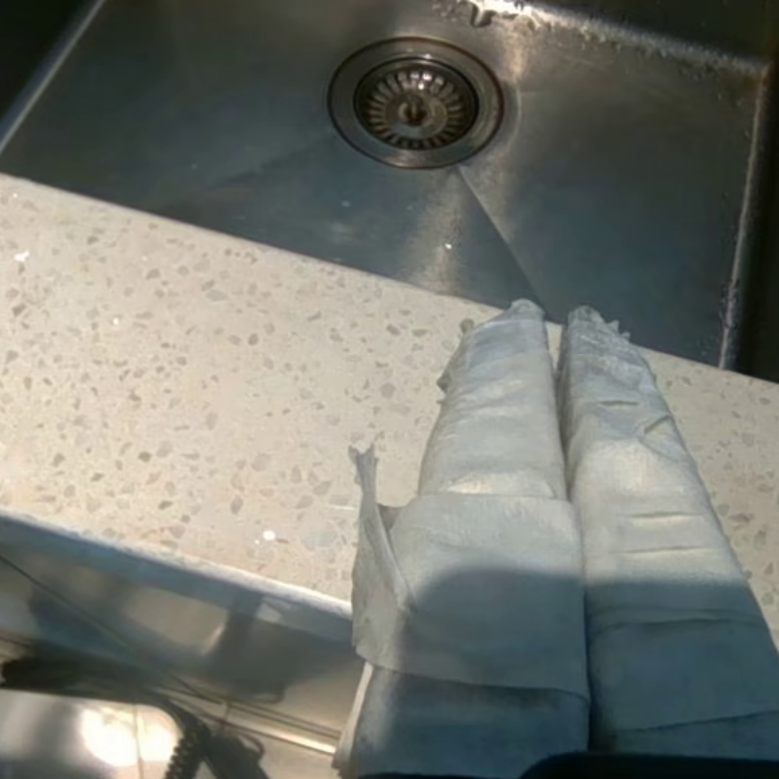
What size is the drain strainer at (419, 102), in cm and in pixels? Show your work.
Actual size ≈ 11.6 cm
Opposite edges: (330, 102), (501, 102)
Apparent size = 501 - 330 = 171 px
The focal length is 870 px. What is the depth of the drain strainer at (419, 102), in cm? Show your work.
Depth = focal length · actual size / apparent size = 870 · 11.6 / 171 = 59.0 cm
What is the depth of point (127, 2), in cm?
61.1
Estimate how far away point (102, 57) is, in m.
0.582
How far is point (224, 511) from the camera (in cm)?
22.5
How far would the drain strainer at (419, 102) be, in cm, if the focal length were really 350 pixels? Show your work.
Depth = focal length · actual size / apparent size = 350 · 11.6 / 171 = 23.7 cm
